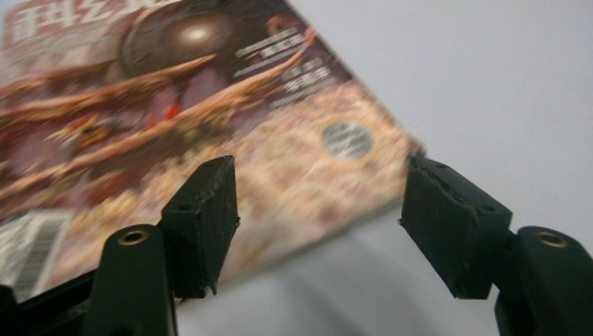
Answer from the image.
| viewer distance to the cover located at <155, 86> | 170 millimeters |
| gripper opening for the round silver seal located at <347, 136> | 24 millimeters |
